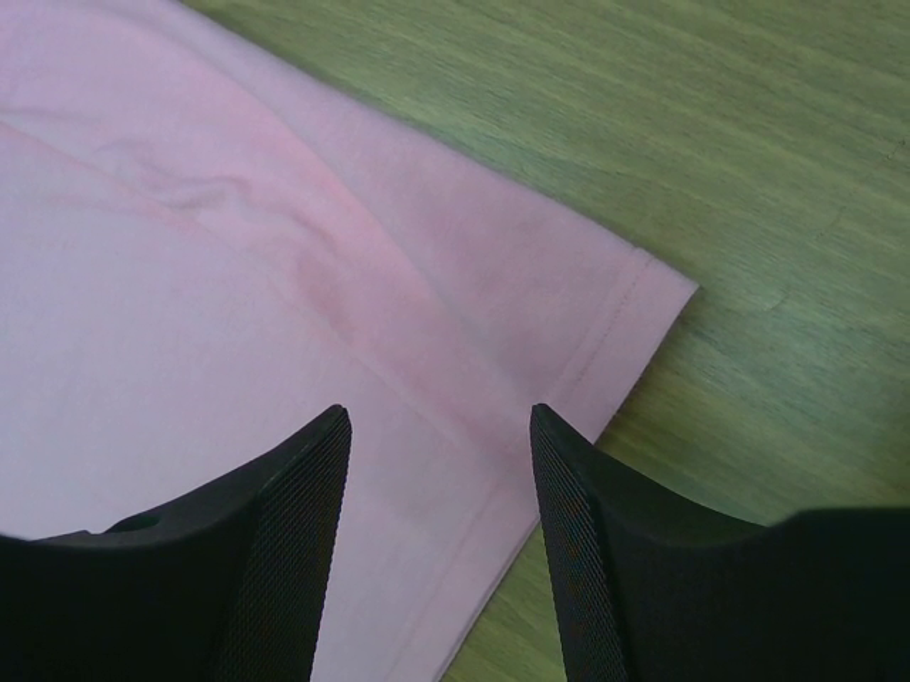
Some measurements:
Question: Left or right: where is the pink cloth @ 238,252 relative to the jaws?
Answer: Going by the photo, left.

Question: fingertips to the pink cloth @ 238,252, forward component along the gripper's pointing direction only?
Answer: Something like 10.7 centimetres.

